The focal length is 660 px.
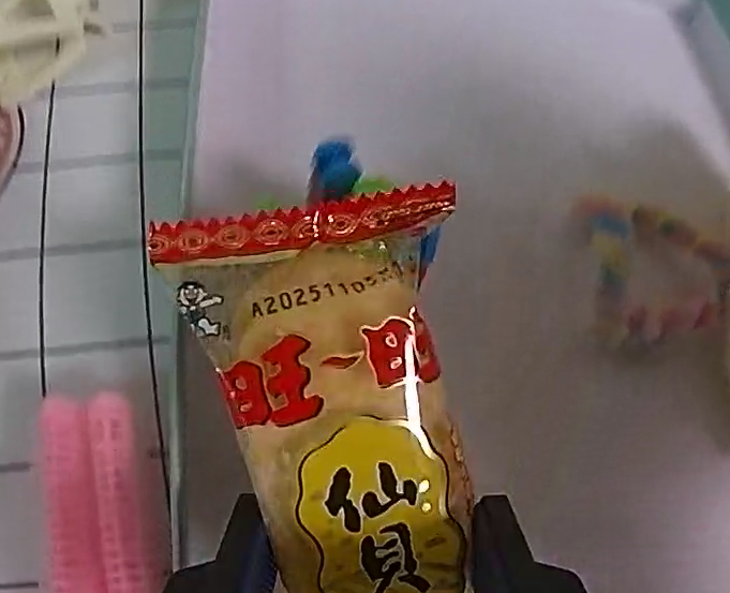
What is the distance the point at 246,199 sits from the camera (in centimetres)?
18.1

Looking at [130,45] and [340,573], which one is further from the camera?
[130,45]

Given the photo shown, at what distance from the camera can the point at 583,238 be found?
0.202 meters

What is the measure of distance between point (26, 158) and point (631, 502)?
0.202 m

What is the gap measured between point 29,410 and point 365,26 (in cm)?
16.6

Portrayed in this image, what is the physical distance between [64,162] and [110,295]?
0.047 m

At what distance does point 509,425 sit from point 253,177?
9.9 centimetres

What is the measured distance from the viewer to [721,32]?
0.257 meters

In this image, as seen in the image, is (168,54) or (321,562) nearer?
(321,562)

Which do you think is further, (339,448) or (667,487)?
(667,487)

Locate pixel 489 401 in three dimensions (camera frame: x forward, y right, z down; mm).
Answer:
(172, 33, 28)

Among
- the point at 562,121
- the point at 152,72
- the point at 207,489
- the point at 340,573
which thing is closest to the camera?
the point at 340,573

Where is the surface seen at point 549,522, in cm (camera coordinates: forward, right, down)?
(16.2, 4.9, 5.9)

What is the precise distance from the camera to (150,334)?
16.2 cm

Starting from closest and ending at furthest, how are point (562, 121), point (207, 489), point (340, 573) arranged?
1. point (340, 573)
2. point (207, 489)
3. point (562, 121)

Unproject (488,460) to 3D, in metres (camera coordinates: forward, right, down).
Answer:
(0.165, 0.032, 0.042)

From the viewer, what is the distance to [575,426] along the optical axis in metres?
0.175

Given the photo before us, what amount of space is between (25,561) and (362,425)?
92 mm

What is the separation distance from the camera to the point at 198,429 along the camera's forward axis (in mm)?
153

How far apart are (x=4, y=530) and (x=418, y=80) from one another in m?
0.183

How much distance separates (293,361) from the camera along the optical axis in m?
0.108

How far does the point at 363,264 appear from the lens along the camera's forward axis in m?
0.114

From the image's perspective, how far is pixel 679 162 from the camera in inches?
9.09
